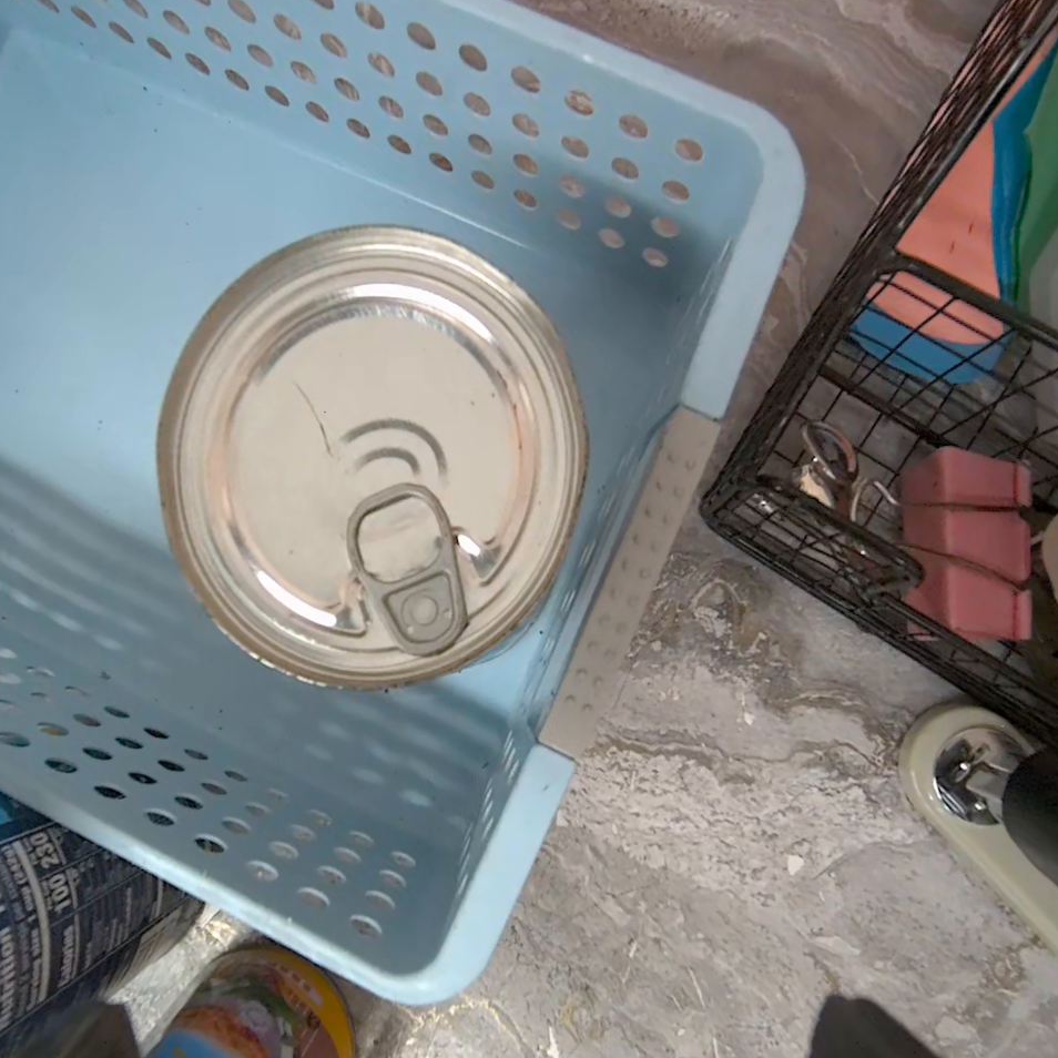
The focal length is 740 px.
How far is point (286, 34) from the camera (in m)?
0.218
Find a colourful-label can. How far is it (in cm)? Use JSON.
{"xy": [253, 1055], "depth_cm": 20.8}
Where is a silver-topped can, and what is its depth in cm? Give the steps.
Pixel: (372, 417)
Edge pixels: (337, 231), (409, 682)
Size in pixels = √((409 − 337)² + (682 − 231)²) = 457 px
Physical size ≈ 8.7 cm
Depth = focal length × physical size ÷ size in pixels = 740 × 8.7 ÷ 457 = 14.1 cm
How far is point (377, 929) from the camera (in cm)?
19.0
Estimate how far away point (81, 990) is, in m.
0.193
